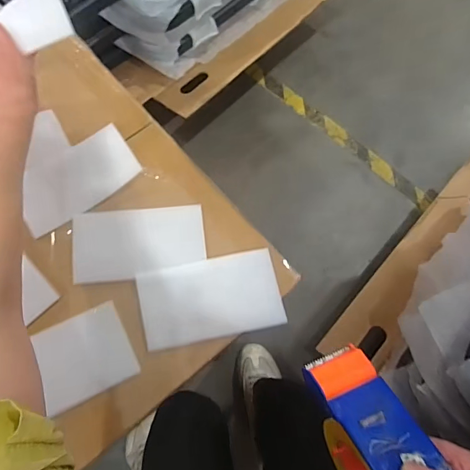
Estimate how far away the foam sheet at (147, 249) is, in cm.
42.3
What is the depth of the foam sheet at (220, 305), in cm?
40.0
